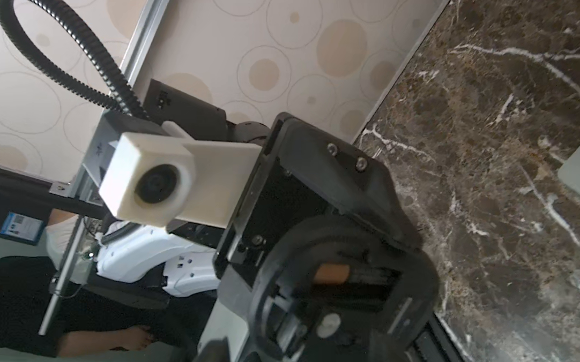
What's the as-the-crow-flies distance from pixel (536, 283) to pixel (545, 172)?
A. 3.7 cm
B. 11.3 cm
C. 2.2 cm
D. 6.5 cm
B
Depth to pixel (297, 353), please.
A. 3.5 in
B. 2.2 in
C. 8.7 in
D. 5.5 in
D
